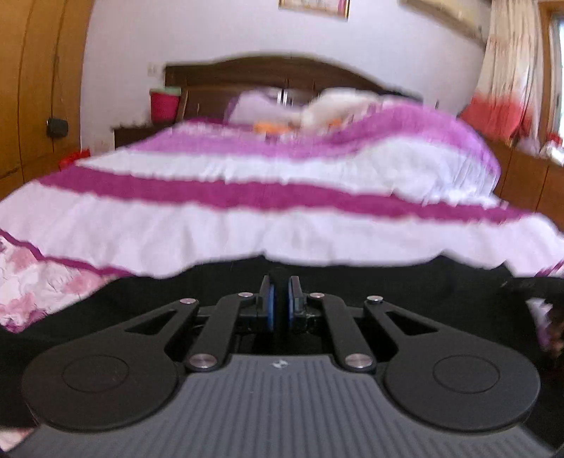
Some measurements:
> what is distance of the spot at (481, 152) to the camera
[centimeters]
It's 81.6cm away.
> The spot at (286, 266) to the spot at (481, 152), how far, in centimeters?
~100.8cm
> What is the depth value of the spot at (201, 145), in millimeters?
That's 1055mm.
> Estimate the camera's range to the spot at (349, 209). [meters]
Close to 0.493m.
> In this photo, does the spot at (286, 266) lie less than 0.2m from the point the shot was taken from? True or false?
False.
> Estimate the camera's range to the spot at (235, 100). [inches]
Maybe 69.3in.
